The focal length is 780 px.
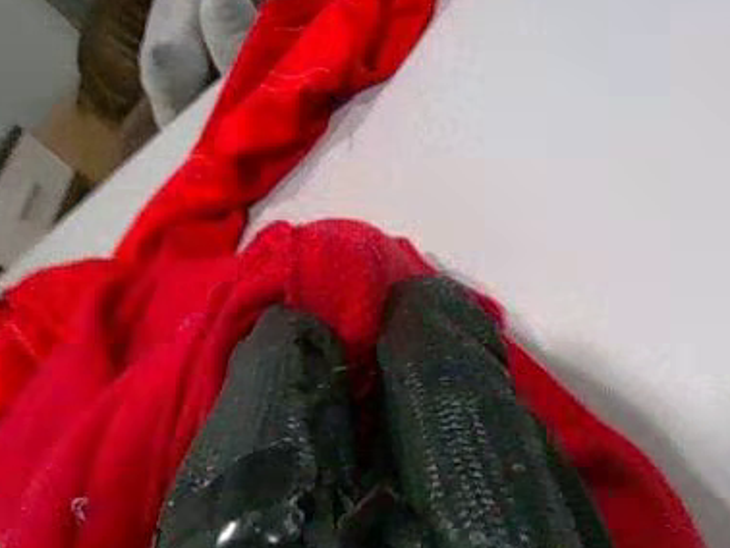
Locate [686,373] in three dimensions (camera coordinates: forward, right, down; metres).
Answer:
(0.225, 0.088, 0.027)

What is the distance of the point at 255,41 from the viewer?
1.785ft

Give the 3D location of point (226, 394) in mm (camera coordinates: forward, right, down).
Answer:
(74, -13, 11)

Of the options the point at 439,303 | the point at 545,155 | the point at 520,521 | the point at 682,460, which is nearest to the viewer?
the point at 520,521

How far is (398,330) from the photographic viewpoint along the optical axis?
82 mm

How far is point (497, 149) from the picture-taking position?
1.153 feet

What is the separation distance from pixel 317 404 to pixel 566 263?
224 mm

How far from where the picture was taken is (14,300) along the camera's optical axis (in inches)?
18.85

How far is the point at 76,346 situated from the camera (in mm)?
331

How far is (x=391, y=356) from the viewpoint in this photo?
0.259ft

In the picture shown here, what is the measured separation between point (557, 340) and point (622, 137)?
0.295 ft

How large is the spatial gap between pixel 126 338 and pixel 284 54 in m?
0.283

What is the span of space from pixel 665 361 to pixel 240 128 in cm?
32.2

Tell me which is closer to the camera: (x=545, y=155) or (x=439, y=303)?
(x=439, y=303)

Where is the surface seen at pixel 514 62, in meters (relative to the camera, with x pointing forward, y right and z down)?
(0.384, 0.073, -0.103)

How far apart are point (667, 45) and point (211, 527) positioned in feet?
1.009

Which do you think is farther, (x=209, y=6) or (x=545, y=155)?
(x=209, y=6)

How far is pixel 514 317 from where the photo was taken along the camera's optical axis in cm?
28.2

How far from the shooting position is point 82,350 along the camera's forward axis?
327mm

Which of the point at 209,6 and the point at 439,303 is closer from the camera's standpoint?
the point at 439,303

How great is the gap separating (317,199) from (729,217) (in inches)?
9.31

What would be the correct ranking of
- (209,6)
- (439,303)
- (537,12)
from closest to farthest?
(439,303), (537,12), (209,6)

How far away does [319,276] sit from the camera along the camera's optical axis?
9.2cm
